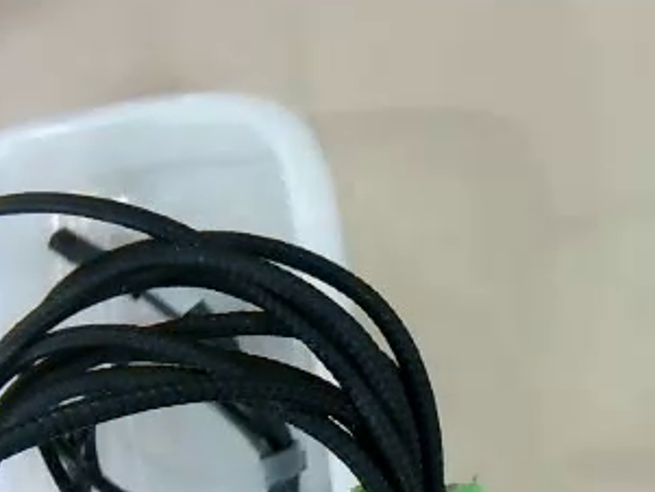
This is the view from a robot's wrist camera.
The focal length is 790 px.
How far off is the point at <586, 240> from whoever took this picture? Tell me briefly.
The camera is 380 mm from the point at <586, 240>.
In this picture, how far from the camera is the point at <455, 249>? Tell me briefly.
It's about 397 mm away.
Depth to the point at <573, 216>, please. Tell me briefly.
That's 381 mm.
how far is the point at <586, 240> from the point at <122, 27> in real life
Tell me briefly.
My estimate is 283 mm.
